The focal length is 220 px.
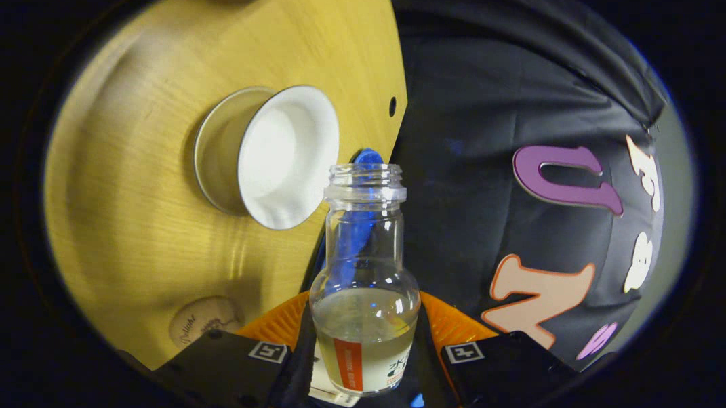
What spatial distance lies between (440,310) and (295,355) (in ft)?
0.267

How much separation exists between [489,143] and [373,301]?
517 millimetres

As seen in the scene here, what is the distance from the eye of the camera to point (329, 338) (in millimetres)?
88

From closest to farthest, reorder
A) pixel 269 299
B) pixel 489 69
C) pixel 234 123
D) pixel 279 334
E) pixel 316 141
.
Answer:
pixel 279 334
pixel 234 123
pixel 316 141
pixel 269 299
pixel 489 69

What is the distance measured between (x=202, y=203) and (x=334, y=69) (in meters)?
0.233

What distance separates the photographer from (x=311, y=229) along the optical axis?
0.315 metres

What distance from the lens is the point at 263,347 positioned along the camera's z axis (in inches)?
2.47

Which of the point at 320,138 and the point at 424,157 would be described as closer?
the point at 320,138

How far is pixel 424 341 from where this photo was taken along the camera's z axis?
0.257 feet

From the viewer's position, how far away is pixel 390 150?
21.11 inches

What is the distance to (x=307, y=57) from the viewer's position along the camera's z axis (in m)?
0.176

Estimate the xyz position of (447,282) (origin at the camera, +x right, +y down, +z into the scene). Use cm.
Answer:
(20.3, 21.8, 46.0)

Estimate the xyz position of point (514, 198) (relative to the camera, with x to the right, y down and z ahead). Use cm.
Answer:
(37.4, -1.1, 43.7)

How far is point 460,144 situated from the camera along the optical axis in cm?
47.8

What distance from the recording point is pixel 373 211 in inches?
3.72

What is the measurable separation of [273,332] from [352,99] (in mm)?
330

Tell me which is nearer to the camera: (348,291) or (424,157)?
(348,291)
